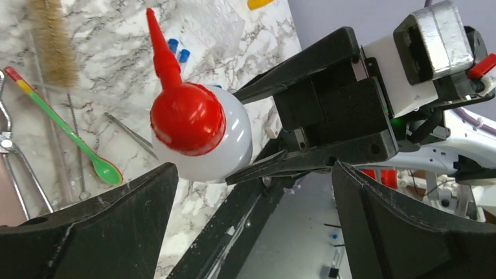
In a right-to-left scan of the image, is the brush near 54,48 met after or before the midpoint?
after
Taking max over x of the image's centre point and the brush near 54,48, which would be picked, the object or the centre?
the centre
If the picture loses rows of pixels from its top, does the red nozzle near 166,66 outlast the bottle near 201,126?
no
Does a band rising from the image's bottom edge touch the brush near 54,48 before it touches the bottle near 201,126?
no
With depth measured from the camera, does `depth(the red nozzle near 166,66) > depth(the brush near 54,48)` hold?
no
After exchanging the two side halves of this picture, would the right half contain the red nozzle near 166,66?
yes
